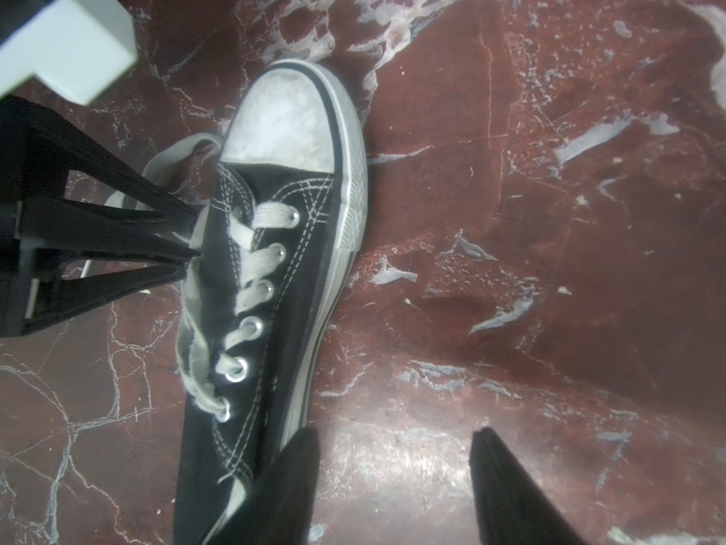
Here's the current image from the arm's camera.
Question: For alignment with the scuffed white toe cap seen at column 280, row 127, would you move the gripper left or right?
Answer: left

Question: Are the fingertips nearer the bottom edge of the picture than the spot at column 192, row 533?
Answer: no

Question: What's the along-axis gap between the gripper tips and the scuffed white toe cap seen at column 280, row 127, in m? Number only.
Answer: 0.09

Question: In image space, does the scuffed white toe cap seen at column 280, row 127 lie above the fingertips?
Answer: yes

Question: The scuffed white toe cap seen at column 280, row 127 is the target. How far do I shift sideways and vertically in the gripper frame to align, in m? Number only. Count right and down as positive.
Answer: -0.05, -0.08

